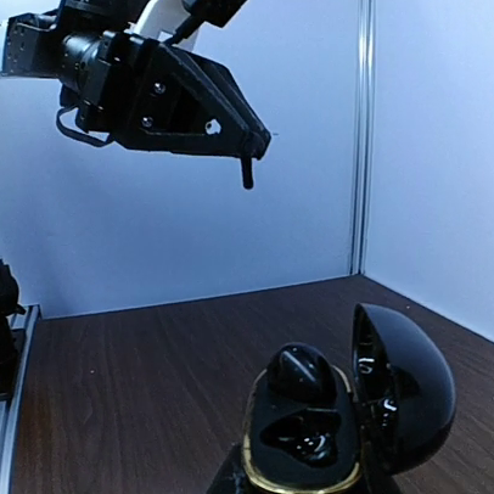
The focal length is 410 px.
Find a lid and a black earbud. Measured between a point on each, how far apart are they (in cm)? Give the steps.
Lid: pixel (404, 382), depth ≈ 7.6 cm
Black earbud: pixel (302, 376), depth ≈ 8.5 cm
Difference across the image ≈ 2.0 cm
Depth difference = 8.5 - 7.6 = 0.9 cm
Total distance = √(difference across the image² + depth difference²) = √(2.0² + 0.9²) = 2.2 cm
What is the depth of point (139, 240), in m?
0.748
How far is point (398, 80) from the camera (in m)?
0.813
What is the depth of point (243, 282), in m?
0.876
